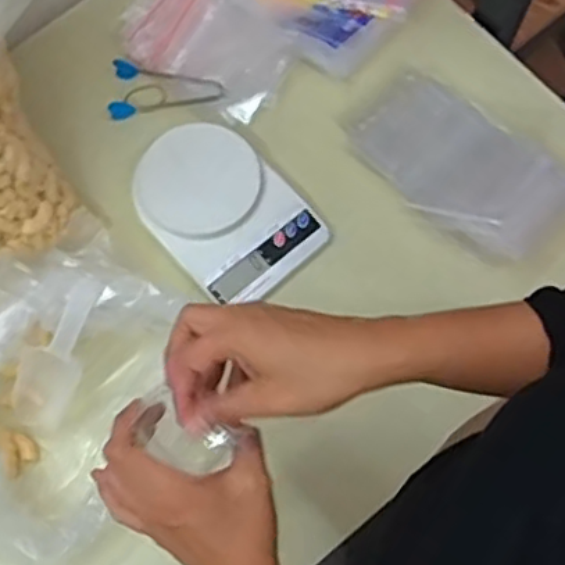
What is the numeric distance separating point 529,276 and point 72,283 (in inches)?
16.40

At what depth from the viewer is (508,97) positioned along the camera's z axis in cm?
82.0

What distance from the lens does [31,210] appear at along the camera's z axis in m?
0.713

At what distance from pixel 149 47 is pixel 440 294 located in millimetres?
380

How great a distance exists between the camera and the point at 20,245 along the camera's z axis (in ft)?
2.346

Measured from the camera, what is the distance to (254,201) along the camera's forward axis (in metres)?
0.761

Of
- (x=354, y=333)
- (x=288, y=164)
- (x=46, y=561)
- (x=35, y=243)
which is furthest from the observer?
(x=288, y=164)

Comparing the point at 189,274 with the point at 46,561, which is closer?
the point at 46,561

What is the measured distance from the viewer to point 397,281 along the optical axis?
76.2 cm

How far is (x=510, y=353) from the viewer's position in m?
0.443

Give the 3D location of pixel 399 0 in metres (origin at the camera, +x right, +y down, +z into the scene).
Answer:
(0.115, -0.278, 0.823)

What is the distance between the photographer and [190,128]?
77.2 centimetres

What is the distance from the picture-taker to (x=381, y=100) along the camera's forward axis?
32.14 inches

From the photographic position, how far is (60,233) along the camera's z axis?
73.9 cm

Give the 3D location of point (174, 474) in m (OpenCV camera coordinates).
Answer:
(-0.066, 0.118, 0.476)

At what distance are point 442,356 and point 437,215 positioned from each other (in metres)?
0.334

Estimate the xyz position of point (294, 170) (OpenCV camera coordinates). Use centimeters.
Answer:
(1.2, -11.0, 79.9)

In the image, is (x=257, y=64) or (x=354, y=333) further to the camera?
(x=257, y=64)

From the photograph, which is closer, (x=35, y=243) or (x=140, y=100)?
(x=35, y=243)

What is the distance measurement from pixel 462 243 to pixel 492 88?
0.176 metres

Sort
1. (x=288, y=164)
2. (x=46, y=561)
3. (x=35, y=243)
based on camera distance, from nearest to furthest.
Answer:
1. (x=46, y=561)
2. (x=35, y=243)
3. (x=288, y=164)

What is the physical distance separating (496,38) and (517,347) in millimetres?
508

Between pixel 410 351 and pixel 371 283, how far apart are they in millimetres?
320
